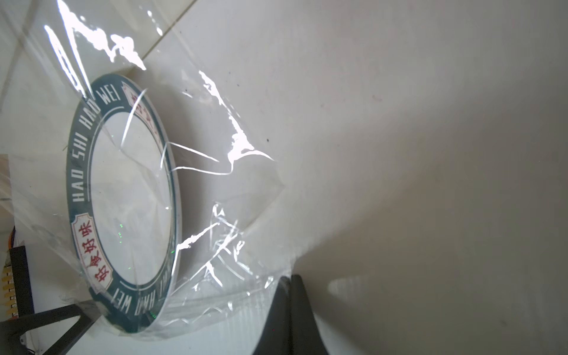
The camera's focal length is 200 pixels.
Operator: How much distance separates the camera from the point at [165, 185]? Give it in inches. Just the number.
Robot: 5.1
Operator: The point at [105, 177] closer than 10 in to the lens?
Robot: yes
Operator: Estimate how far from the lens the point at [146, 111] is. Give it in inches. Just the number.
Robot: 4.9
